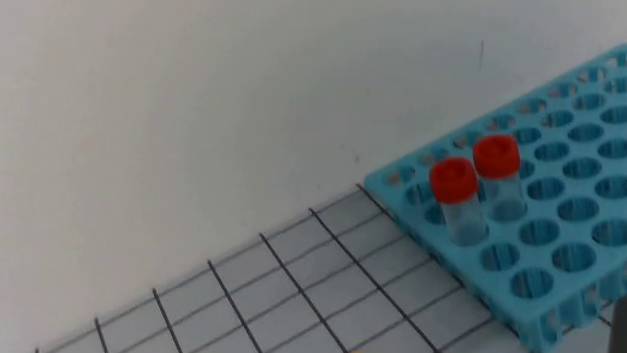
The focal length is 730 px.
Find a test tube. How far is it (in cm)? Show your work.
Pixel: (453, 180)
Opposite edges: (441, 208), (477, 196)
Size in the image = √((477 − 441)² + (208 − 196)²) = 38 px
Physical size ≈ 2.4 cm
Depth = focal length × physical size / size in the image = 730 × 2.4 / 38 = 46.1 cm
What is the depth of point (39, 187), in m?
0.520
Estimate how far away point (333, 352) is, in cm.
52.3
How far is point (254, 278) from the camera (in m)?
0.615
